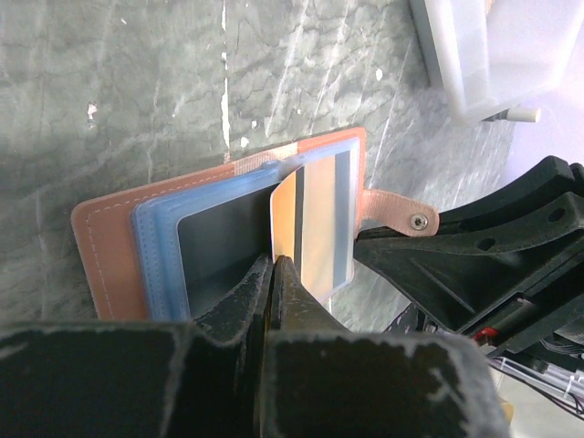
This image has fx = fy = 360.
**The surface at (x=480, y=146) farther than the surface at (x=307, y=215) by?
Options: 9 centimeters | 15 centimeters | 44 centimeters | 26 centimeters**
26 centimeters

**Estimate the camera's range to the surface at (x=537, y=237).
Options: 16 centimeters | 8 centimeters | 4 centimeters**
16 centimeters

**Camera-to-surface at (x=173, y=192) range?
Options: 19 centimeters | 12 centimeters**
12 centimeters

